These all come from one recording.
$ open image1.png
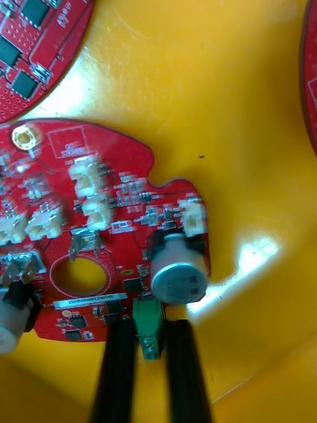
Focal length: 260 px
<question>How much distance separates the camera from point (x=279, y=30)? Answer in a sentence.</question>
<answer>I'd say 7.1 centimetres.</answer>
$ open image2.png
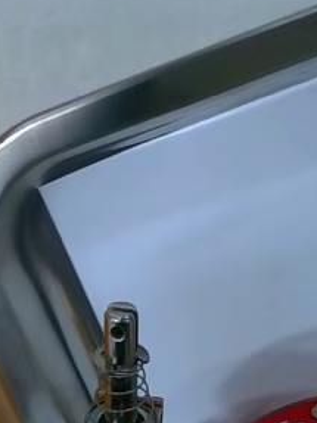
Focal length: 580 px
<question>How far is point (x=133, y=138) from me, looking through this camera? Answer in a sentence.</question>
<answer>The depth is 16.8 centimetres.</answer>
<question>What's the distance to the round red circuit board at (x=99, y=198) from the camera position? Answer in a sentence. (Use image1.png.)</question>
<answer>It's about 7.6 centimetres away.</answer>
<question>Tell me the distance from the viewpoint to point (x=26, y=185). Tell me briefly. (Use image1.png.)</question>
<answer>Around 7.5 centimetres.</answer>
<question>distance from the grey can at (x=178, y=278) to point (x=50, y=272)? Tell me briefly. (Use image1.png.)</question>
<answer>About 4.8 centimetres, straight-line.</answer>
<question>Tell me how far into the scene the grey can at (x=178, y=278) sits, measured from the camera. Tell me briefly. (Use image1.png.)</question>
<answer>Close to 7.7 centimetres.</answer>
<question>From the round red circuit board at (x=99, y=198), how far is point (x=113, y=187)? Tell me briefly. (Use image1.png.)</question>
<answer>Looks like 0.5 centimetres.</answer>
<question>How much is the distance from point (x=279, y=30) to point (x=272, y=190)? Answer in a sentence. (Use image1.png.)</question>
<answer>It's about 4.7 centimetres.</answer>
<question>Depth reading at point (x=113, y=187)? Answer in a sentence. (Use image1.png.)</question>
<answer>The camera is 7.6 centimetres from point (x=113, y=187).</answer>
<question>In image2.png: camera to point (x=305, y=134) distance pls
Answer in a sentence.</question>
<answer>It's 18.0 centimetres away.</answer>
